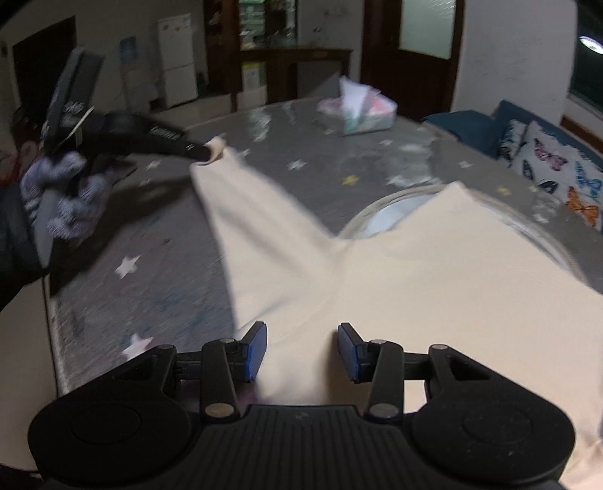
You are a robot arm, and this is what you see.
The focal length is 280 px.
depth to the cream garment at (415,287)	20.9cm
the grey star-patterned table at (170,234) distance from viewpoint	25.6cm
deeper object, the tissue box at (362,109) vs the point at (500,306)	the tissue box at (362,109)
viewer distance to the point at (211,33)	308.2cm
